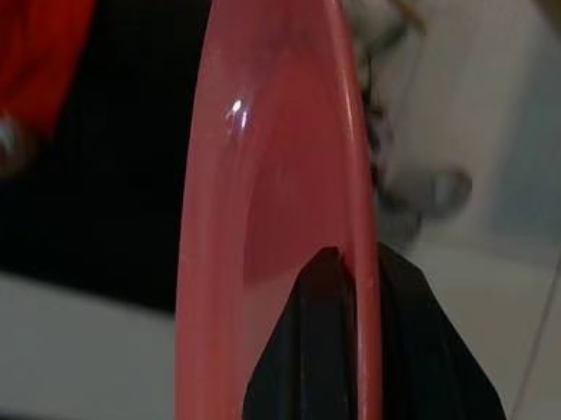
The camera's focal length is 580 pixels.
Going straight from the surface at column 422, row 329 to the surface at column 364, row 353 covers 12 millimetres.
Going straight from the surface at column 553, row 327 to the surface at column 345, row 183 covers 942 millimetres.
Going straight from the surface at column 23, row 133 to the surface at column 342, row 286 covers 1036 millimetres.
The surface at column 364, row 353 has a depth from the camera of 71 millimetres.
From where the picture was taken, the surface at column 372, row 303 is about 73 millimetres away.
The distance between the camera and the surface at column 23, row 133 comes out to 1006 millimetres.
The camera's distance to the surface at column 553, row 327 is greater than its distance to the surface at column 422, row 329 by 824 millimetres.
